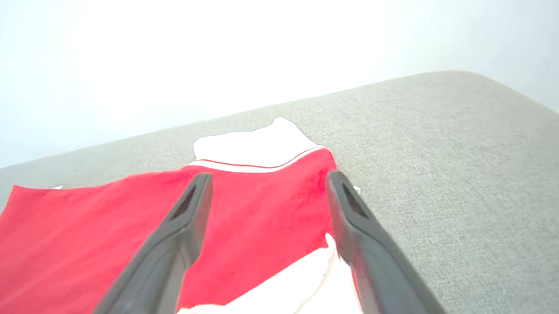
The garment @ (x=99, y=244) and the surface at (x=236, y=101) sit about 45 centimeters from each other.
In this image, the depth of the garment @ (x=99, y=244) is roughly 27 centimeters.
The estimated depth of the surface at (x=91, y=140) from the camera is 69 centimeters.
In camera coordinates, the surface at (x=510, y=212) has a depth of 21 centimeters.
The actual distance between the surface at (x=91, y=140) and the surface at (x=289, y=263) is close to 68 centimeters.
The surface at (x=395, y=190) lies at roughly 25 centimeters from the camera.
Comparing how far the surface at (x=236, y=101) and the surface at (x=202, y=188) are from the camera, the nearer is the surface at (x=202, y=188).
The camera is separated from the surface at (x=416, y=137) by 31 centimeters.
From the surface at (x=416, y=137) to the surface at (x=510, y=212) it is 12 centimeters.
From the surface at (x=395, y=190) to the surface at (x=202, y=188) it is 20 centimeters.
